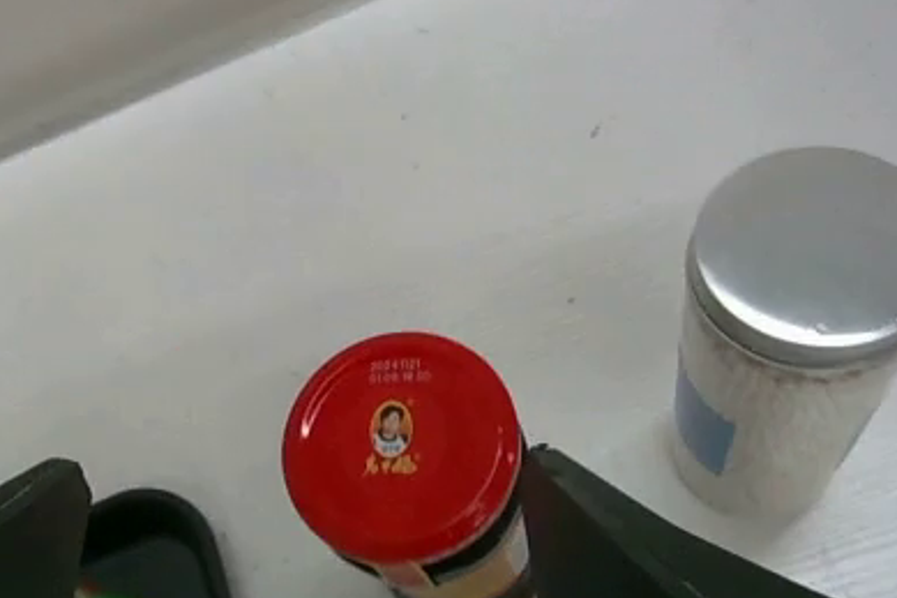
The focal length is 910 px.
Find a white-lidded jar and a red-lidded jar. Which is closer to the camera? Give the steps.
White-lidded jar: at (822, 248), depth: about 21.9 cm
Red-lidded jar: at (402, 444), depth: about 24.6 cm
Comparison: 21.9 < 24.6
Closer: white-lidded jar
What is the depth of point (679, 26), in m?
0.441
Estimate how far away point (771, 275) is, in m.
0.221
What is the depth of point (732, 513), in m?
0.336
